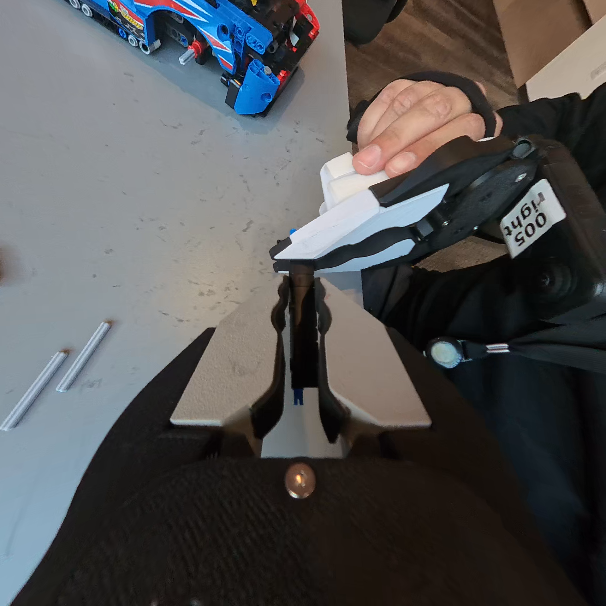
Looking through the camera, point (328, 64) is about 28.7 cm away.
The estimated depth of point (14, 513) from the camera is 11.6 cm.
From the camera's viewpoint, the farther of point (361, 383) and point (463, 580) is point (361, 383).
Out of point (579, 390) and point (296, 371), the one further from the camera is point (579, 390).
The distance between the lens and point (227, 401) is 6.9 cm.
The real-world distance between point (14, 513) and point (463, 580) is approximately 18.3 cm.
